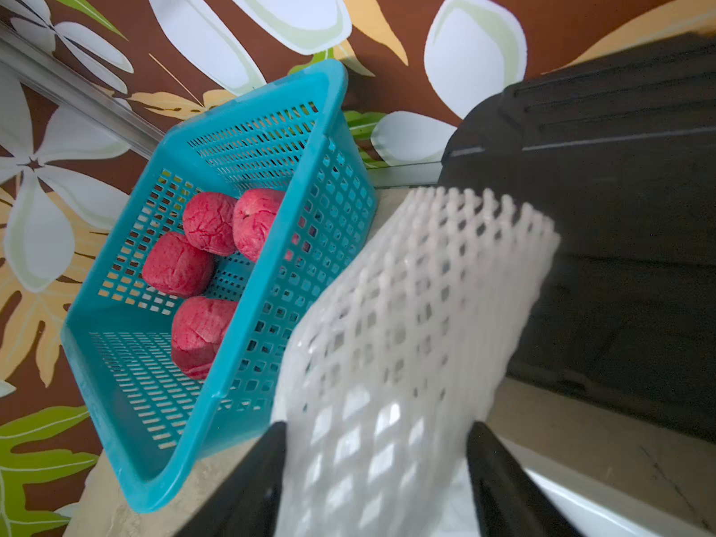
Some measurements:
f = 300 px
- depth at pixel 709,122 (inches): 3.9
- pixel 105,307 depth (from camera) (inches): 15.1
- dist pixel 627,85 to pixel 66,284 (inches): 23.8
- pixel 627,85 range from camera (inches): 4.7
- distant one of pixel 219,360, pixel 59,246: pixel 59,246
- viewer distance to pixel 66,284 (inches): 17.1
- pixel 538,459 distance from viewpoint (inches): 3.8
- 3D dist pixel 105,307 to pixel 59,246 (inches): 4.9
